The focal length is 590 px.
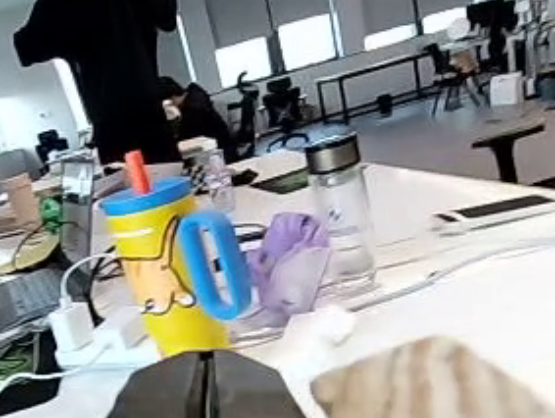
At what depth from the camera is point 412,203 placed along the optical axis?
106.3 cm

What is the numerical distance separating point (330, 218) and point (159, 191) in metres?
0.279

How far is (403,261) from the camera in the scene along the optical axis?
31.20 inches

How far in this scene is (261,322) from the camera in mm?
697

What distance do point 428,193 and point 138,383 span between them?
106.3cm

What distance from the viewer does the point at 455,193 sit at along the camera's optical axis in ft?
3.458

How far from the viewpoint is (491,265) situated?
717 millimetres

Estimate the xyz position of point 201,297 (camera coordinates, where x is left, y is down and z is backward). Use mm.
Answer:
(68, 79, -527)

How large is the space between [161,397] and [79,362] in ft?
2.190

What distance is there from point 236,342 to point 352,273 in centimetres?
17.4

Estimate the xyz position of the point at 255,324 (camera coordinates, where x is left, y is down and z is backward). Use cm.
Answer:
(2.4, 13.6, -69.4)

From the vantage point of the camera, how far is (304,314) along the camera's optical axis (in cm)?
66.2

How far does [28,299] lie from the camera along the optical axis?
1.016 meters

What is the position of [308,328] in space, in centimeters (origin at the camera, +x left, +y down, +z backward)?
(-3.4, 12.7, -62.8)

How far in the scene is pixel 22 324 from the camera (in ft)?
2.901

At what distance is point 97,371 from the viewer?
66.8 cm
